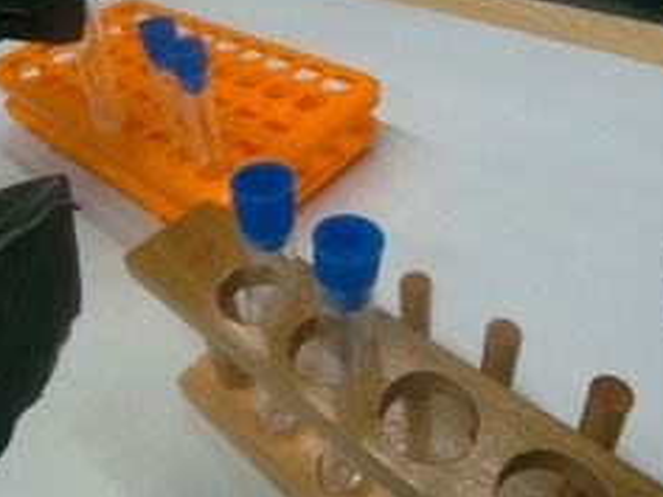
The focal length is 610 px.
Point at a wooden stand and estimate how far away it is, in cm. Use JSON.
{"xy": [442, 433], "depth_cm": 14.8}
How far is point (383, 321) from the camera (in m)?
0.16
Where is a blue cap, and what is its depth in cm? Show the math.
Pixel: (265, 181)
Endpoints: (262, 161), (262, 248)
Size in the image = 248 - 161 = 87 px
True size ≈ 2.2 cm
Distance from the camera = focal length * true size / size in the image = 610 * 2.2 / 87 = 15.4 cm
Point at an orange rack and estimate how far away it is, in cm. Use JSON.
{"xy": [296, 102], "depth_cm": 32.5}
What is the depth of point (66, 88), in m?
0.37
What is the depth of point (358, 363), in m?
0.15
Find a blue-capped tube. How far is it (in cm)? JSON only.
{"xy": [186, 49], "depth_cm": 24.3}
